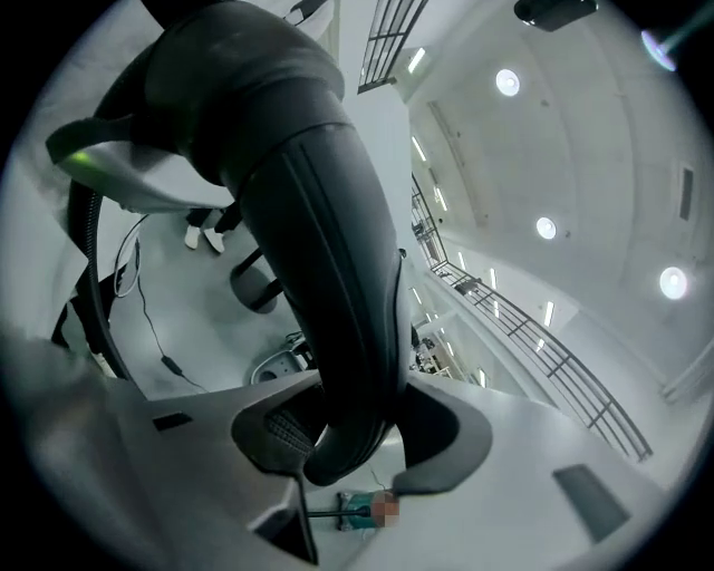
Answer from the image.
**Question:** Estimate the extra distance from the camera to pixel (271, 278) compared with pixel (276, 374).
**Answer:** 0.79 metres

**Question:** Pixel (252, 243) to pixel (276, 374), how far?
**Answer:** 1.66 metres

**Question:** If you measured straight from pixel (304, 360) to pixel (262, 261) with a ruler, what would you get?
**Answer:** 1.35 metres

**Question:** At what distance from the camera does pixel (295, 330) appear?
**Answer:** 1.83 metres

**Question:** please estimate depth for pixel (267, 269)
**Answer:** 1.95 metres

